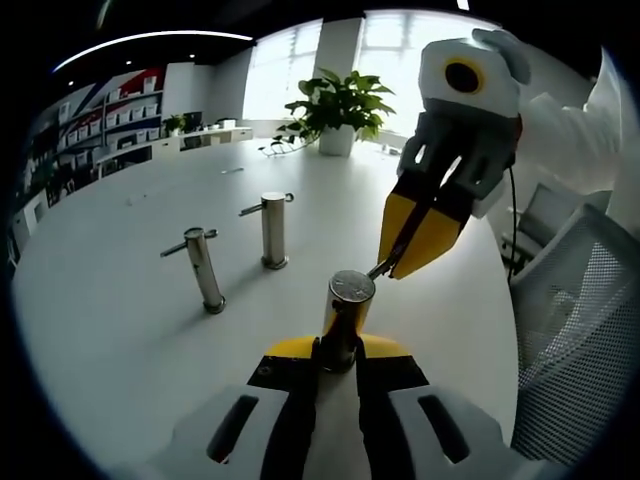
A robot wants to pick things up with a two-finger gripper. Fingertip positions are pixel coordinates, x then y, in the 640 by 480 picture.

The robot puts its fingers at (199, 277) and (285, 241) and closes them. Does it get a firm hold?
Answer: No

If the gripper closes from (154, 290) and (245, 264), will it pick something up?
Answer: Yes

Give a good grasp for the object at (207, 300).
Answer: [[176, 271], [226, 277]]

